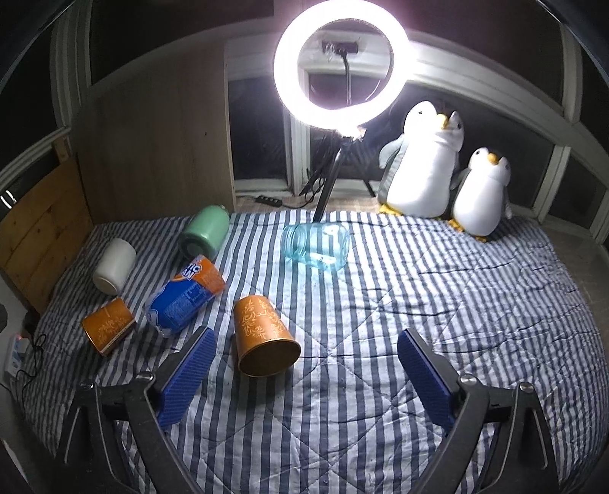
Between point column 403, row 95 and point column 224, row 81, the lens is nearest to point column 224, row 81.
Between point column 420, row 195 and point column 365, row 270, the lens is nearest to point column 365, row 270.
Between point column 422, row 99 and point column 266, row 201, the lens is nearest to point column 422, row 99.
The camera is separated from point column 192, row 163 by 45.1 centimeters.
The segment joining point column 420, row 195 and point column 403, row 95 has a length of 24.4 centimeters.
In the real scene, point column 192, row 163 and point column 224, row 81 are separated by 19.8 centimeters, point to point.
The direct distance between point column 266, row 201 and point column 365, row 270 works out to 31.6 centimeters.
